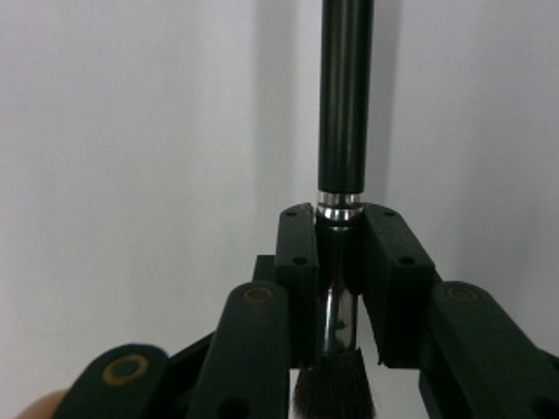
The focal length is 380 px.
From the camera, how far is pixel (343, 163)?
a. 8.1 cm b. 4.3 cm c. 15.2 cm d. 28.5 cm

a

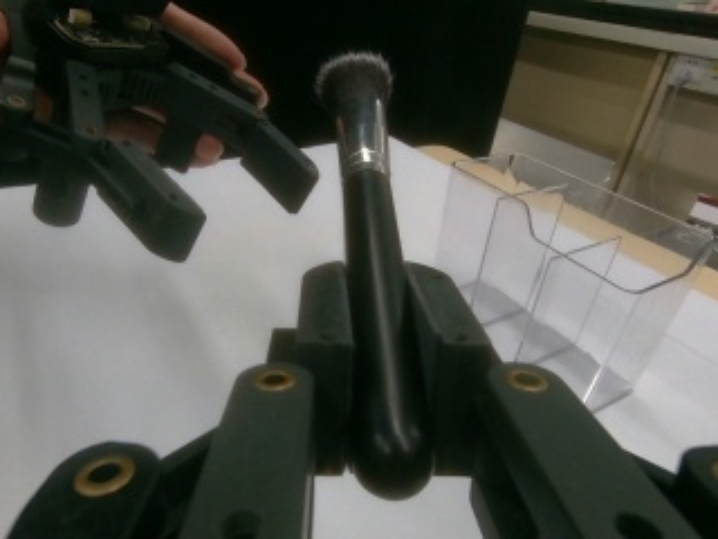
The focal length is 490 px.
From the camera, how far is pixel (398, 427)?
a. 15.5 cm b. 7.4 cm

b

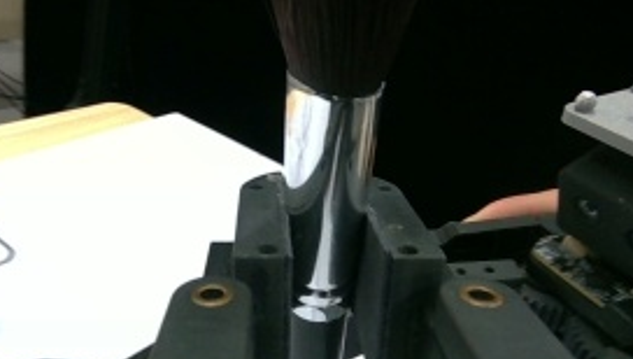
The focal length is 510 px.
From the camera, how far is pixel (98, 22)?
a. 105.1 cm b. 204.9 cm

a

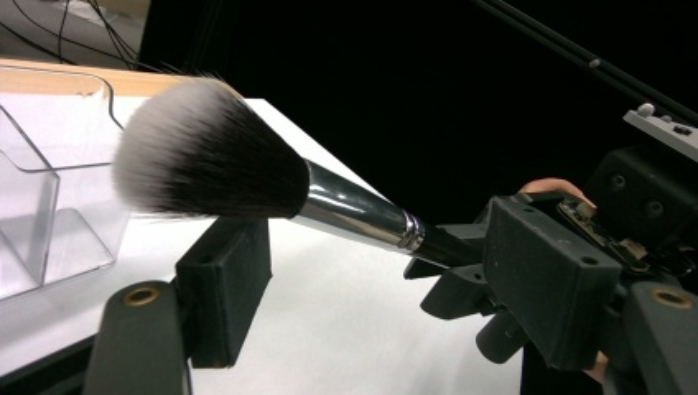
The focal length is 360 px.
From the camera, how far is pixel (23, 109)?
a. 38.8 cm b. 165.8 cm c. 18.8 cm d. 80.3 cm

c

